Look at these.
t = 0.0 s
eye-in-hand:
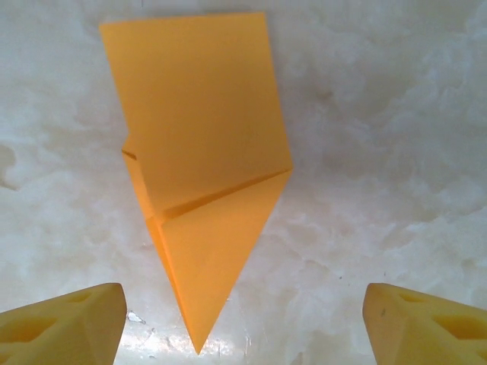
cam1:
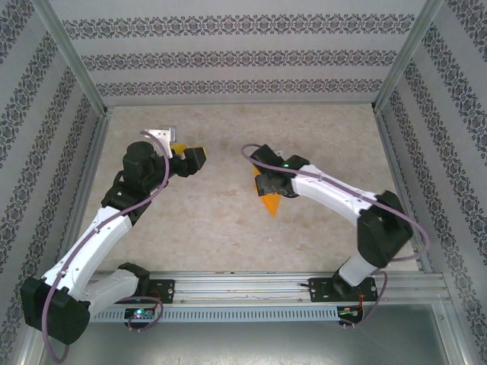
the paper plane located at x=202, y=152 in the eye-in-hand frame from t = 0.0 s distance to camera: 17 centimetres
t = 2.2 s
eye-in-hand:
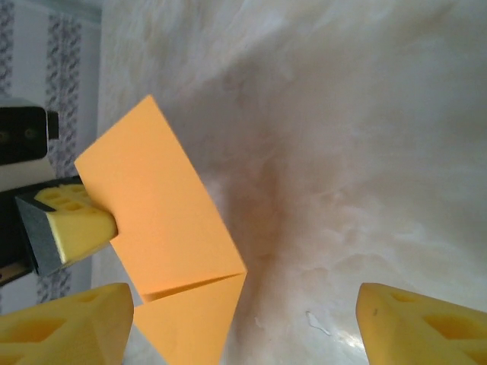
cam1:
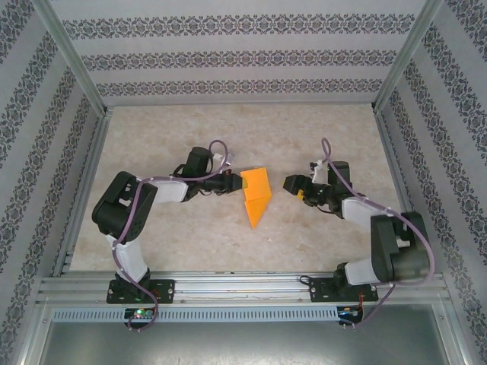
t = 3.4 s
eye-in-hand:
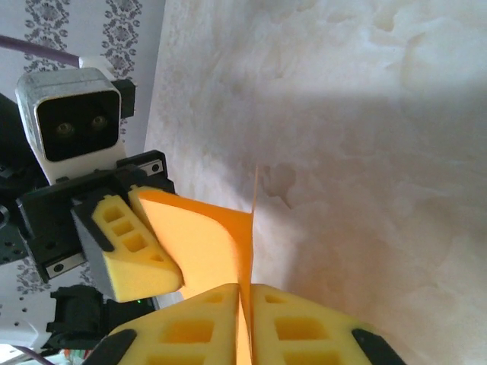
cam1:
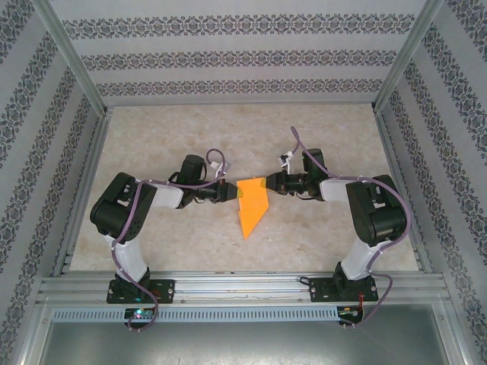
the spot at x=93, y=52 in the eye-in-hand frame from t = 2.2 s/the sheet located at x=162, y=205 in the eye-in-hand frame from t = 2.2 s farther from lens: The spot at x=93, y=52 in the eye-in-hand frame from t = 2.2 s
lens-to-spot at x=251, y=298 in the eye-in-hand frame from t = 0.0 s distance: 20 centimetres
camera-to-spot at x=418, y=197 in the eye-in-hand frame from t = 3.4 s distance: 12 centimetres
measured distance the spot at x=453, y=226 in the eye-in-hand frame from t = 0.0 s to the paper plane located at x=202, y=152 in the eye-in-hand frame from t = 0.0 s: 20 centimetres
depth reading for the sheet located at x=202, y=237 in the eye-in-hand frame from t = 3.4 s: 12 centimetres
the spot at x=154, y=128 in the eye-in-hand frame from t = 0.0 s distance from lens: 16 centimetres
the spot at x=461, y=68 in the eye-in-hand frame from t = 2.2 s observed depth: 11 centimetres
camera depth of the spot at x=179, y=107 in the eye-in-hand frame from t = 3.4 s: 44 centimetres
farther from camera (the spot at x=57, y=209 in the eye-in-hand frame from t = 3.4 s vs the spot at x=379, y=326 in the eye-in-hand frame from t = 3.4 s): The spot at x=57, y=209 in the eye-in-hand frame from t = 3.4 s
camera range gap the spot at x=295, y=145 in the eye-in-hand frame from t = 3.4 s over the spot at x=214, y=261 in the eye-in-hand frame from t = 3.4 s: 8 centimetres
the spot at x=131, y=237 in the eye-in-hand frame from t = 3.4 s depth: 16 centimetres
